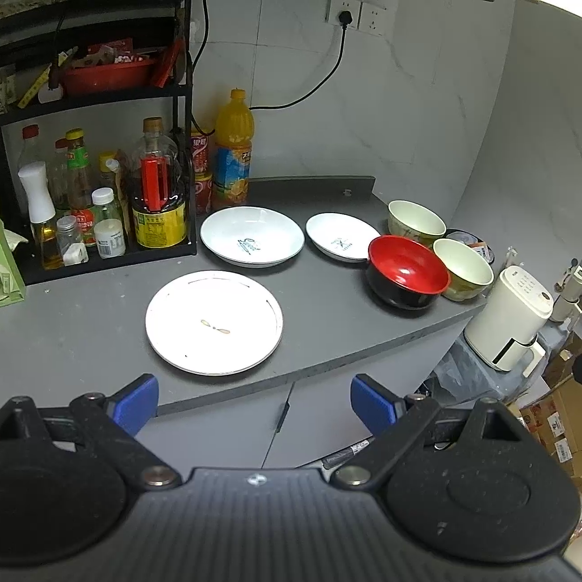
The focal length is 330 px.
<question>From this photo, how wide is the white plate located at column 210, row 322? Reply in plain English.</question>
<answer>Roughly 195 mm.</answer>
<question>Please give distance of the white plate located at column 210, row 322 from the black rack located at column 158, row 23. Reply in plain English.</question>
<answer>It comes to 559 mm.</answer>
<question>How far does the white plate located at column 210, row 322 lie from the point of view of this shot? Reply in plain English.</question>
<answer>The depth is 497 mm.</answer>
